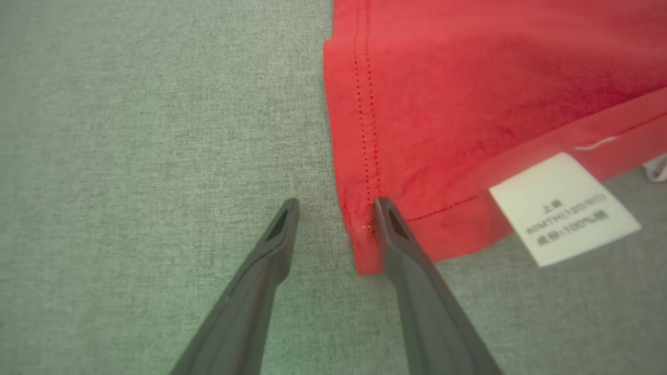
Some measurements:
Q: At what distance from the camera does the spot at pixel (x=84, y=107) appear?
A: The spot at pixel (x=84, y=107) sits about 122 mm away.
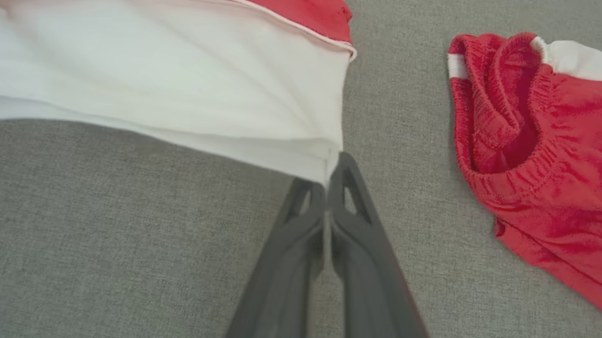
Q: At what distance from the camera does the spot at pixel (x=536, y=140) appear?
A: The spot at pixel (x=536, y=140) sits about 211 mm away.
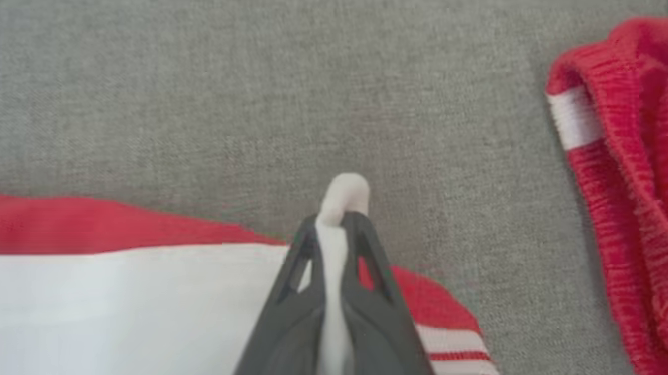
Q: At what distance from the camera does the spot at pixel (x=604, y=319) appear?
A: The spot at pixel (x=604, y=319) sits about 148 mm away.
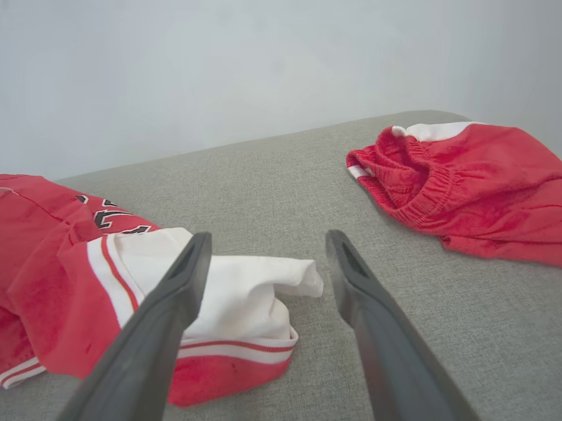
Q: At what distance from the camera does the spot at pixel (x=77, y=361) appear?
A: The spot at pixel (x=77, y=361) sits about 142 mm away.
